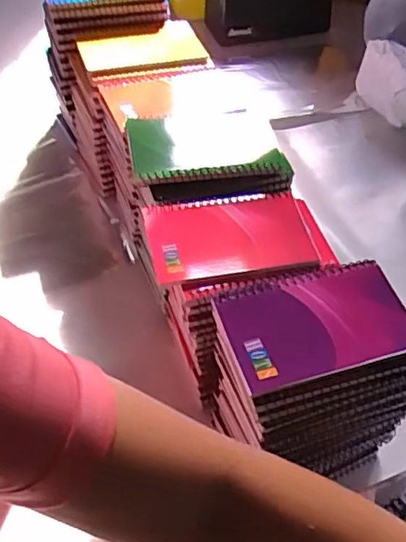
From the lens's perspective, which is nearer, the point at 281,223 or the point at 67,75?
the point at 281,223

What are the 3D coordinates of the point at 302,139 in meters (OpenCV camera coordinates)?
(0.140, -0.184, 0.799)

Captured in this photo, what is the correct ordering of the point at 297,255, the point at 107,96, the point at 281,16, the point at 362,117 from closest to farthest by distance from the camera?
the point at 297,255, the point at 107,96, the point at 362,117, the point at 281,16

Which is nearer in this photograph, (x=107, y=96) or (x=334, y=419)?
(x=334, y=419)

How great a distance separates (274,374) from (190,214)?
17.7 centimetres

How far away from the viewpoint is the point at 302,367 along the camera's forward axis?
14.30 inches

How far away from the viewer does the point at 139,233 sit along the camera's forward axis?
627 mm

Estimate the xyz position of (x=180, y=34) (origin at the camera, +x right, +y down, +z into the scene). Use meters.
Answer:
(-0.024, -0.263, 0.653)

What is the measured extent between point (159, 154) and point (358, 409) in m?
0.272

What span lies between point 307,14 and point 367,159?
313 millimetres

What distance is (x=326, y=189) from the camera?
71.8cm

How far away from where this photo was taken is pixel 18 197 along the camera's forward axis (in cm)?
68.2

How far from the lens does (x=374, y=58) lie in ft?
2.588

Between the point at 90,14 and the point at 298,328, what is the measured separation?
44.9 centimetres

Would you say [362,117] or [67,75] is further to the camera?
[362,117]

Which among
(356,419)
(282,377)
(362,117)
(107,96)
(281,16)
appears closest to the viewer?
(282,377)

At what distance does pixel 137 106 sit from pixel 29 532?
397 mm

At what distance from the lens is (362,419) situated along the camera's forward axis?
42.2cm

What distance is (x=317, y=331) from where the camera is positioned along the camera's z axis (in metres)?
0.384

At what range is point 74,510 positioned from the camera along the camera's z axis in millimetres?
241

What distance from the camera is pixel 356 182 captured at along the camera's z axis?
0.728 metres

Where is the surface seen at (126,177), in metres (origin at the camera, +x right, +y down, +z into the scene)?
(-0.078, -0.095, 0.594)

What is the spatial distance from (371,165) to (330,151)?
61 mm
